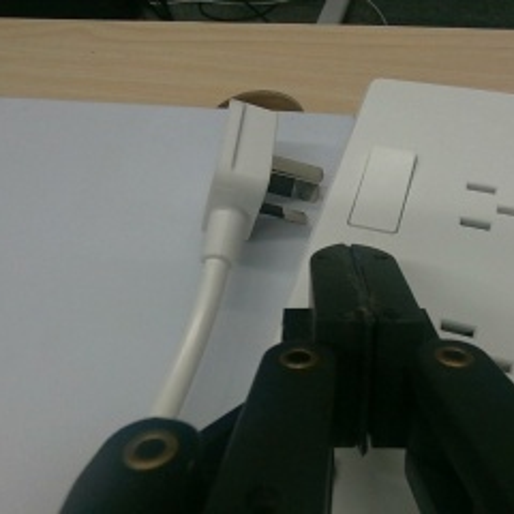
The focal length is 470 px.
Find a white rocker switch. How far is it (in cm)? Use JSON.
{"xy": [386, 189], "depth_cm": 13.4}
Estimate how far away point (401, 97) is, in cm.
15.5
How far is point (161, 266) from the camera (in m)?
0.160
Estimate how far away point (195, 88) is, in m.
0.247
